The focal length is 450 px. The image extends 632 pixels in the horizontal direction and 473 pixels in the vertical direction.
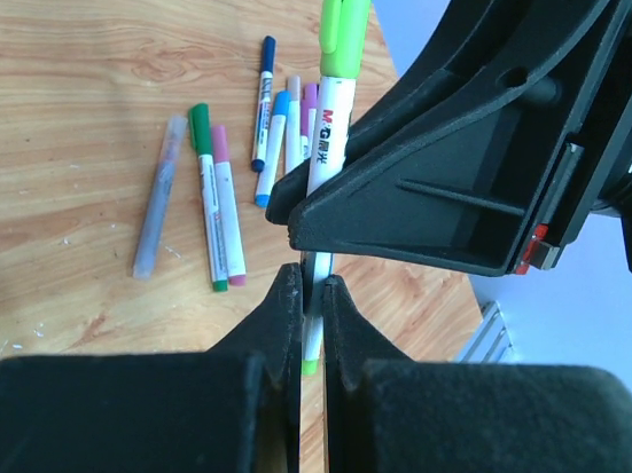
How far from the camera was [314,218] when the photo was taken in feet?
0.407

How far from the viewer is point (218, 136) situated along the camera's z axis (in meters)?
0.338

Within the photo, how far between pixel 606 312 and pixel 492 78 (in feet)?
2.034

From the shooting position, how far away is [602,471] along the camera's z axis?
0.030m

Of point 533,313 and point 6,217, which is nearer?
point 6,217

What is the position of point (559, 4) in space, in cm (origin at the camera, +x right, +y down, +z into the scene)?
(7.3, -7.0, 13.2)

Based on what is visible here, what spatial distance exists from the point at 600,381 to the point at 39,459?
0.136 feet

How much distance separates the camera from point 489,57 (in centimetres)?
15.9

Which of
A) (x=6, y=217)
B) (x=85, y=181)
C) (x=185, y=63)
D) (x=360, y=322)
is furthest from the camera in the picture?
(x=185, y=63)

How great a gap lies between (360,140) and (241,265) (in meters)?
0.198

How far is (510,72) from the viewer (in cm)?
13.3

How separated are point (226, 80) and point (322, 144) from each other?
0.279 meters

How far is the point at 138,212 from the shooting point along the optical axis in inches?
11.20

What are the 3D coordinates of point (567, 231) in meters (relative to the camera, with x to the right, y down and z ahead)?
(0.087, -0.002, 0.154)

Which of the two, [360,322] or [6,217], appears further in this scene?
[6,217]

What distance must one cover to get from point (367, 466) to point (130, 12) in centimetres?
36.0

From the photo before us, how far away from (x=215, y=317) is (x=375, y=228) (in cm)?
20.3

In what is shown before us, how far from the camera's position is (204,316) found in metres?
0.304

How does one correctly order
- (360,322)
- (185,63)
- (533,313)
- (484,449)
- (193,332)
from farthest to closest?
(533,313), (185,63), (193,332), (360,322), (484,449)

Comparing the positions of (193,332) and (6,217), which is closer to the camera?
(6,217)

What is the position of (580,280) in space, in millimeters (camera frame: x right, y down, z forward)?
(374, 62, 628)

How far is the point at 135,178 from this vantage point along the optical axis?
0.289 metres

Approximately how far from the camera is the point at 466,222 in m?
0.154
